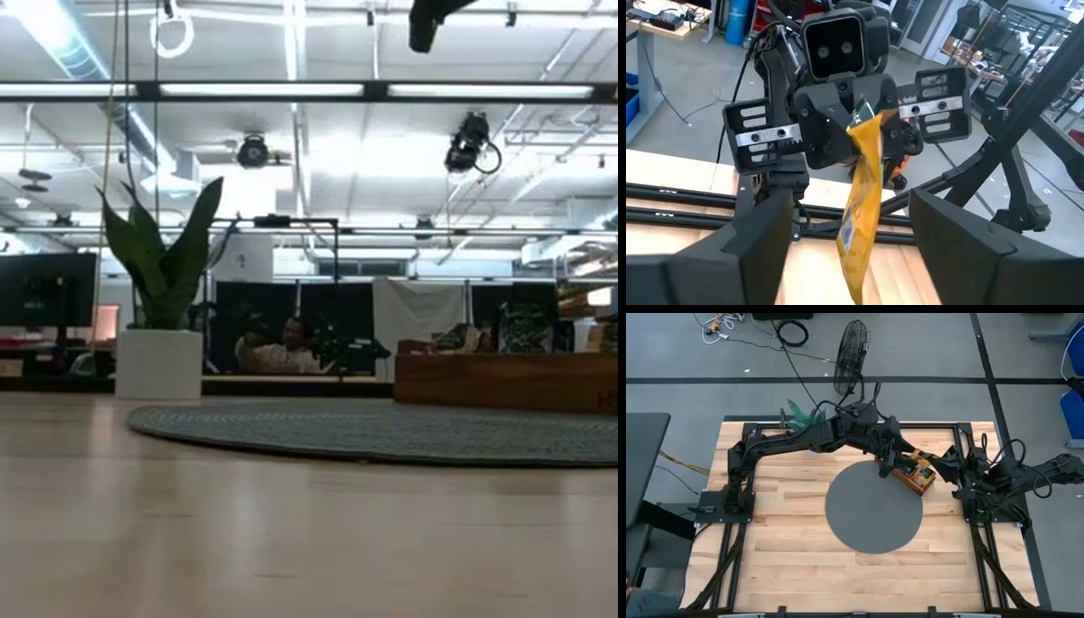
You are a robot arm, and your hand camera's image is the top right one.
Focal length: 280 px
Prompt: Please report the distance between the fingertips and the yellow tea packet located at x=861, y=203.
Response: Roughly 0.011 m.

